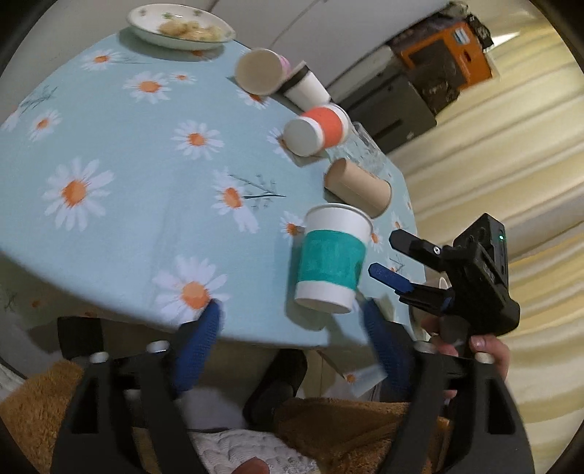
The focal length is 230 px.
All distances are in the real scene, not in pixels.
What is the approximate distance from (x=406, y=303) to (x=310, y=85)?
0.352m

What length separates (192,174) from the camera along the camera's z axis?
187 millimetres

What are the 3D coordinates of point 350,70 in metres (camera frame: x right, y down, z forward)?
(0.391, -1.193, 1.172)

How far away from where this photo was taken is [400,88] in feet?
2.773

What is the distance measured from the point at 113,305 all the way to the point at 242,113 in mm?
264

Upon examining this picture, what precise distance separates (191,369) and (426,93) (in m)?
1.352

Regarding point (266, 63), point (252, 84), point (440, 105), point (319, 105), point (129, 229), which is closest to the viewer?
point (129, 229)

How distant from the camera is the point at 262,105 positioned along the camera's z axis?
0.290 meters

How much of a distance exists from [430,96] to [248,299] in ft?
4.279

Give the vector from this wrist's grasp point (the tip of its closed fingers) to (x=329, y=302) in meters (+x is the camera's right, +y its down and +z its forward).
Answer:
(0.030, 0.014, 0.052)

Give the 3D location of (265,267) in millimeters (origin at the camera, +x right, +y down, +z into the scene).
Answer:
(-25, 22, 209)

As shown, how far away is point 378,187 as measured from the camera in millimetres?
298

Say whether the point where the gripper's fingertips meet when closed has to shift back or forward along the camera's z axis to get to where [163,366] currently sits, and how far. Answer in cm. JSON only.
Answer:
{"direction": "back", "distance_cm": 6.9}

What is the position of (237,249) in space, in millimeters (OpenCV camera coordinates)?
(-49, 5, 196)

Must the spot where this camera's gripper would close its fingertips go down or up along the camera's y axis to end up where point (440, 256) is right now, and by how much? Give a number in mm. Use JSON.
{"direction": "up", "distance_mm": 25}

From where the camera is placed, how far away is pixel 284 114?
1.042 ft

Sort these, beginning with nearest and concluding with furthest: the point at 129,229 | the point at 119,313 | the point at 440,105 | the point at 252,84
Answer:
the point at 119,313
the point at 129,229
the point at 252,84
the point at 440,105

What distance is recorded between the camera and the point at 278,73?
25.2 cm

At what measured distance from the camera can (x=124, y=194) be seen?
0.460 ft

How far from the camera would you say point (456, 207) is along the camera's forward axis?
85.1cm

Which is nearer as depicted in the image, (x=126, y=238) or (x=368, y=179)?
(x=126, y=238)

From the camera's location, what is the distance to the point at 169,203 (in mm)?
165

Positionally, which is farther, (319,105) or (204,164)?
(319,105)

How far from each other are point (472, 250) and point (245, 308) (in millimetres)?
186

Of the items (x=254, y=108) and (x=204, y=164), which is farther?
(x=254, y=108)

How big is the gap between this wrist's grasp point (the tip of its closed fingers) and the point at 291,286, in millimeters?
91

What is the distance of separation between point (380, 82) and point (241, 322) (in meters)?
1.356
